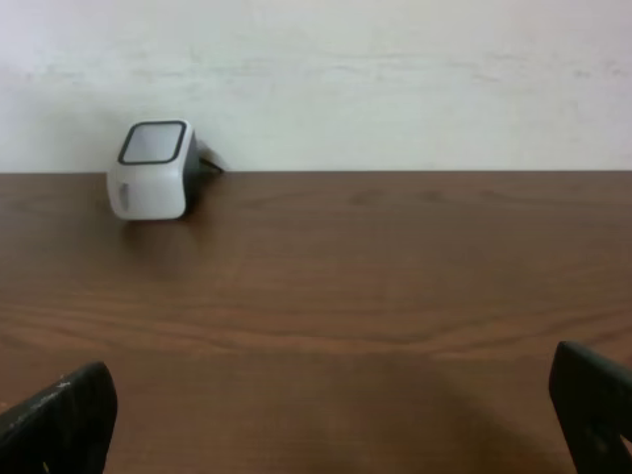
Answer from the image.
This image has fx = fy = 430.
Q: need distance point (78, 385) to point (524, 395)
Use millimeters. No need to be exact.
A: 283 mm.
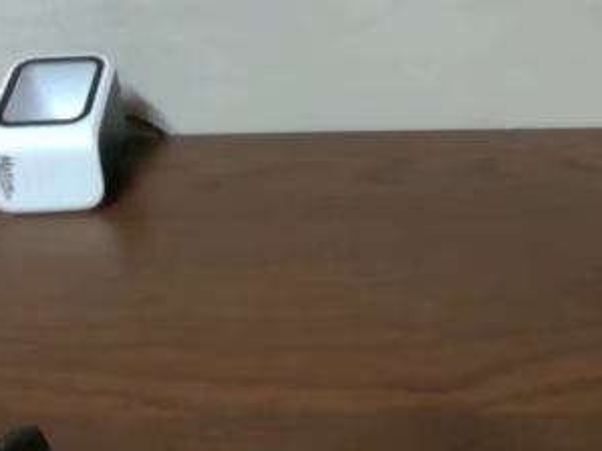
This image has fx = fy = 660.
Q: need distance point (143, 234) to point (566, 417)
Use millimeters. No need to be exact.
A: 309 mm.
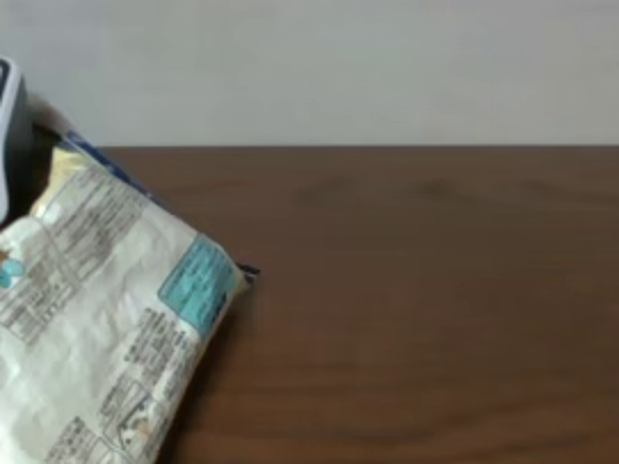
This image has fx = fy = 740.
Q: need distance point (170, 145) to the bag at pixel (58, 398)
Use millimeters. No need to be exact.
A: 374 mm.
